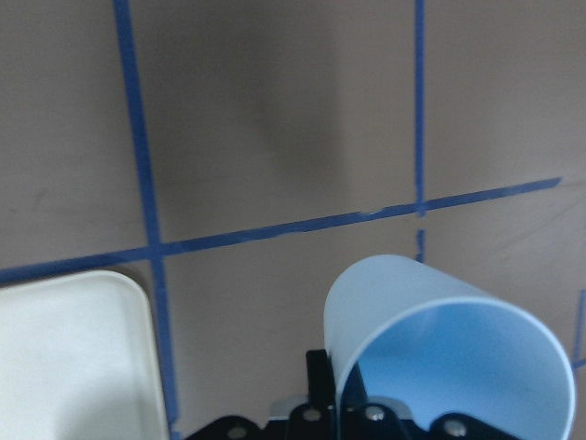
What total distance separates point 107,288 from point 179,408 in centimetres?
12.1

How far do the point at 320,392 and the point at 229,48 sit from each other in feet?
0.874

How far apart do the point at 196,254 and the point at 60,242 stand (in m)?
0.094

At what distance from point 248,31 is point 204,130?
8.0 centimetres

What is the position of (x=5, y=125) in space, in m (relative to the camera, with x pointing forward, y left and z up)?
(0.277, 0.184, 0.061)

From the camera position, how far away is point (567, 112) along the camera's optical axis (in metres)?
0.454

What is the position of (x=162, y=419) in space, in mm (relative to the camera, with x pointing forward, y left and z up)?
(344, 104, -159)

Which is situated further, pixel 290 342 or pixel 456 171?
pixel 456 171

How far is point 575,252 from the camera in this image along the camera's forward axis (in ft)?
1.640

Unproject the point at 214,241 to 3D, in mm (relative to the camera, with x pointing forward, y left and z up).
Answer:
(341, 62, -17)

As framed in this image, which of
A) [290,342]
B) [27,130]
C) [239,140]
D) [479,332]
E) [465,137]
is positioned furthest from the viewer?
[465,137]

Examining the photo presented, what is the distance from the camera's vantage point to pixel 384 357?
203 millimetres

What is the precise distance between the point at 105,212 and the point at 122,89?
0.086 metres

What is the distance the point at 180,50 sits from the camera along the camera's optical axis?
1.007 ft

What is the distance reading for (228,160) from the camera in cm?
33.3

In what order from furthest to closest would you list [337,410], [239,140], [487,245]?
[487,245] > [239,140] > [337,410]

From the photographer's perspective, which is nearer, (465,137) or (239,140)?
(239,140)

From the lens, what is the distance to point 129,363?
1.085ft

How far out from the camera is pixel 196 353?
352mm

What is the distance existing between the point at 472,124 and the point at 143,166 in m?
0.301

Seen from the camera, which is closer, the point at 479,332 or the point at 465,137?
the point at 479,332

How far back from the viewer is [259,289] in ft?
1.189

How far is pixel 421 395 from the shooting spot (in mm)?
181
